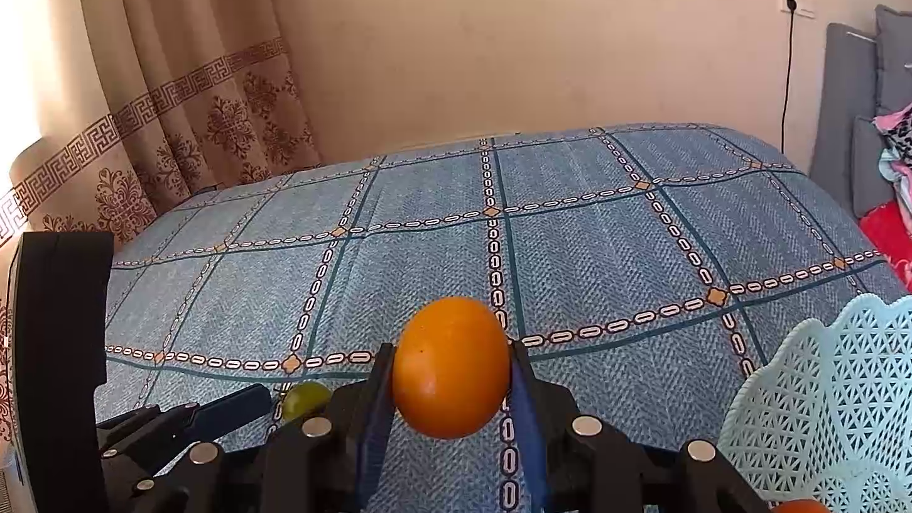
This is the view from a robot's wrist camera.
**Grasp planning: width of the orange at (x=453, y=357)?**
The orange at (x=453, y=357): about 33 millimetres.

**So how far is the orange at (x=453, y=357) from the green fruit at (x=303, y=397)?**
approx 105 millimetres

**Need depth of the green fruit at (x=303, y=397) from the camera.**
Roughly 167 millimetres.

